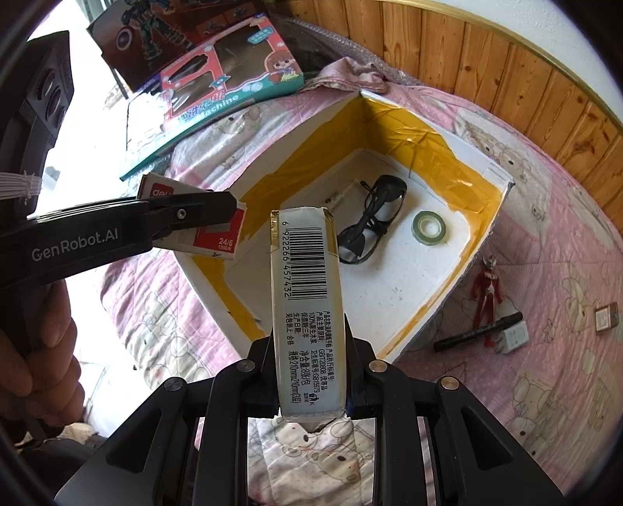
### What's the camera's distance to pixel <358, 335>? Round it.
About 27 cm

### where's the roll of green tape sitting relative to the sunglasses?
The green tape roll is next to the sunglasses, inside the open white box.

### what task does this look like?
putting small items into a box

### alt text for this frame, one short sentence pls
A gripper holds a small barcoded box above an open white box on a pink patterned quilt.

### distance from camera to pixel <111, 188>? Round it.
About 43 cm

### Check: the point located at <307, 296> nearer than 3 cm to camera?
No

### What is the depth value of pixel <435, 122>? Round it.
About 37 cm

